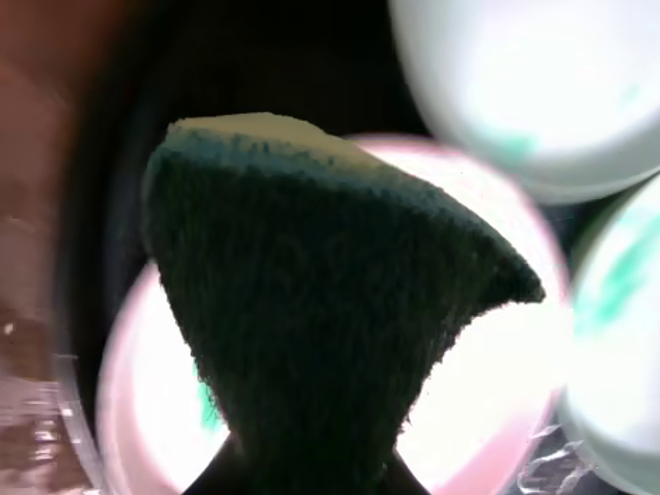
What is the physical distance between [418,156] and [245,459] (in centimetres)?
12.0

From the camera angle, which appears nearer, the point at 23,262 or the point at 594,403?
the point at 23,262

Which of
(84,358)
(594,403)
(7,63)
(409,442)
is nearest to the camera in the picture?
(7,63)

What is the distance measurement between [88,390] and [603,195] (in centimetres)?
21.5

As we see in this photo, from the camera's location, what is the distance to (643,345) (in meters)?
0.240

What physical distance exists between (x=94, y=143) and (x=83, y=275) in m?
0.044

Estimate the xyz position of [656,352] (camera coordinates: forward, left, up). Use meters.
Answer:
(0.245, -0.171, -0.055)

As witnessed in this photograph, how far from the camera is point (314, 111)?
0.533 ft

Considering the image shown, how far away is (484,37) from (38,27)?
0.144 m

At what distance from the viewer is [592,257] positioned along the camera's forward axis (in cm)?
19.8

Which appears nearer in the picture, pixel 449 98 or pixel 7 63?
pixel 7 63

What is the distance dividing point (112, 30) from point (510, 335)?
197mm

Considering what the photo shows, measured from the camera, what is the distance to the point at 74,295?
0.490ft

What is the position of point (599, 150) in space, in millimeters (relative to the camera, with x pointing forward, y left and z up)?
(193, -111, 40)

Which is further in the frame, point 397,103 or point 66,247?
point 397,103

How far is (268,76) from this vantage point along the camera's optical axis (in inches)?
6.07

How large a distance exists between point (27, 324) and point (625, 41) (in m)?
0.244

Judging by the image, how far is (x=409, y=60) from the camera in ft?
0.472

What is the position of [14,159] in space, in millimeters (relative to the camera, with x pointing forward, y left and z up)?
(135, 97, 27)

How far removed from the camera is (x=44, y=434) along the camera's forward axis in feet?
0.513

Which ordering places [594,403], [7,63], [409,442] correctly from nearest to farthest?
[7,63]
[409,442]
[594,403]

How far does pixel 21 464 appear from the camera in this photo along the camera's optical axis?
0.156m

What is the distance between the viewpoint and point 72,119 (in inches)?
5.43
